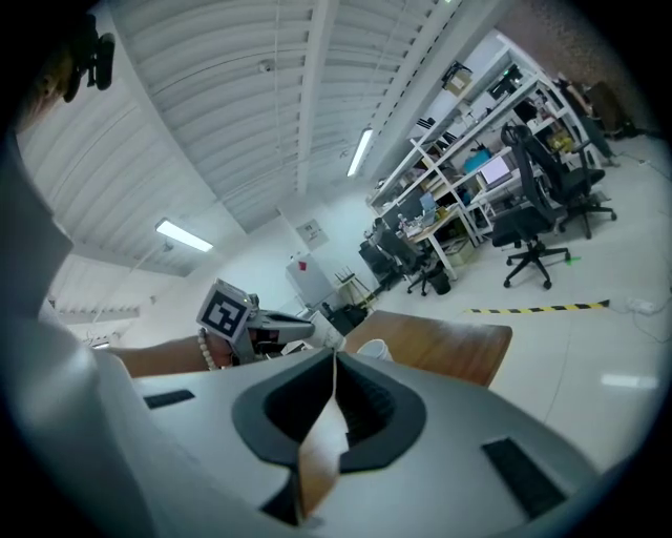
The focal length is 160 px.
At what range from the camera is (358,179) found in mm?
4044

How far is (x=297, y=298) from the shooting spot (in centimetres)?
234.8

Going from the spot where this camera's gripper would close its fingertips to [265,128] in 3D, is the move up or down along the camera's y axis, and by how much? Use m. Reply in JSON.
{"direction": "up", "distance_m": 1.788}

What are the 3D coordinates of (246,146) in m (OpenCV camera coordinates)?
(-1.125, -1.552, 1.603)

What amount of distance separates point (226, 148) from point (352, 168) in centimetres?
231.2

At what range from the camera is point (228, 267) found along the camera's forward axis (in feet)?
9.81

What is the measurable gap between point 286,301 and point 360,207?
9.257ft

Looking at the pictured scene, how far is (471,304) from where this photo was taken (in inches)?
48.20

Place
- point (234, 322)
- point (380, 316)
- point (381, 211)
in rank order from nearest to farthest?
point (234, 322) < point (380, 316) < point (381, 211)

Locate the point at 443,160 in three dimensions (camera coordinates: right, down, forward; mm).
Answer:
(1640, -1595, 1826)

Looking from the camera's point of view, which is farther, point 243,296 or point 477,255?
point 477,255

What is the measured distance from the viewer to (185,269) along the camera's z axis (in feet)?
9.11

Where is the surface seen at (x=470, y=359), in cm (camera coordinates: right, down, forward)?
(27.2, 18.4, 22.9)

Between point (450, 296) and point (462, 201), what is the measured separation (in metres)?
1.76

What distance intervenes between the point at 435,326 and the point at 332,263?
2.92m

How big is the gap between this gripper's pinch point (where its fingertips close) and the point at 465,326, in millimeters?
404

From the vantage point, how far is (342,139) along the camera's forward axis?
8.391ft

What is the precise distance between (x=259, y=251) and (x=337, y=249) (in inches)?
65.14

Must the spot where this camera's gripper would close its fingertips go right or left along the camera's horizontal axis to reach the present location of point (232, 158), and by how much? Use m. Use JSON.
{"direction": "left", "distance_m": 1.307}

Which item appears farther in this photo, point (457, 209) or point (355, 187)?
point (355, 187)

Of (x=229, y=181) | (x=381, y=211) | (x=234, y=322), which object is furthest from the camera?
(x=381, y=211)

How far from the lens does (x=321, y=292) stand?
2759 millimetres

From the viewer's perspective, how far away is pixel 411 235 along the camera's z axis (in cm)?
219.6

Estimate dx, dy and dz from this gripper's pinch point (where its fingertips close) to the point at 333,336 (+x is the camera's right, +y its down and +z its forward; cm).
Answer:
(0.6, 8.9, 20.2)

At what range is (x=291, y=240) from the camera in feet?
10.96

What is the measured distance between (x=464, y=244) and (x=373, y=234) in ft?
4.67
